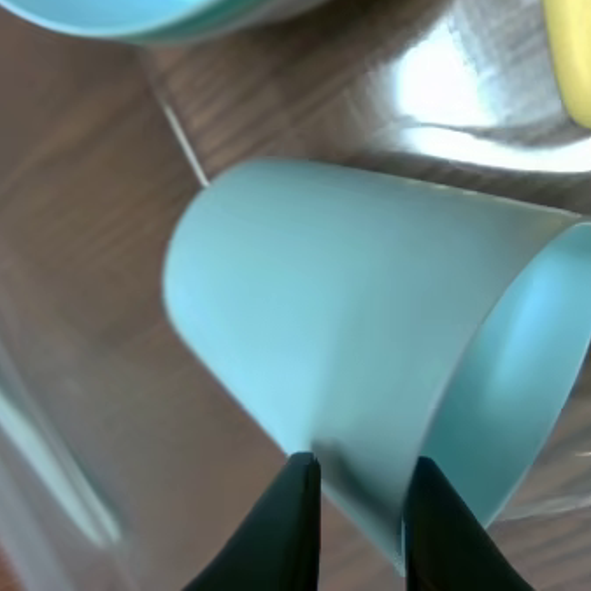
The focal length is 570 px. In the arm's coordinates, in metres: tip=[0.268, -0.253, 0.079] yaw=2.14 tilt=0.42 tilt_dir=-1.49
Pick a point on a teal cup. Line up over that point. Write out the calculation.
Teal cup: pixel (386, 299)
Where the gripper would land: (361, 478)
Offset right in the image ≈ 0.001 m
Offset up in the image ≈ 0.029 m
Image right, in the arm's axes = (cos(yaw), sin(yaw)) = (cos(2.14), sin(2.14)) = (-0.539, 0.842)
Image up, in the arm's axes = (-sin(yaw), cos(yaw)) = (-0.842, -0.539)
Move = offset right * image right + offset up * image up = 0.001 * (-0.539, 0.842) + 0.029 * (-0.842, -0.539) = (-0.025, -0.015) m
New position = tip + move = (0.268, -0.253) + (-0.025, -0.015) = (0.243, -0.268) m
Length of the move = sqrt((-0.025)^2 + (-0.015)^2) = 0.029 m
Lined up already (within 0.02 m)? 0.029 >= 0.02, so no
